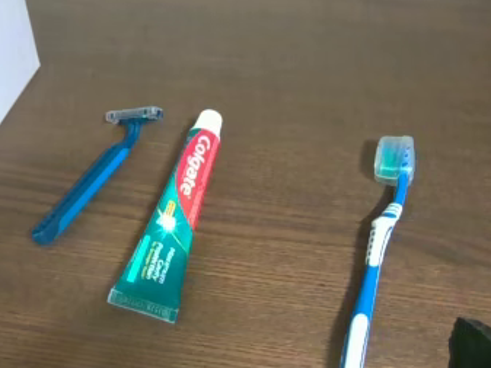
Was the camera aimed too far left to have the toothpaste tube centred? No.
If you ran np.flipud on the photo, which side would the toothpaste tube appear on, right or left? Left.
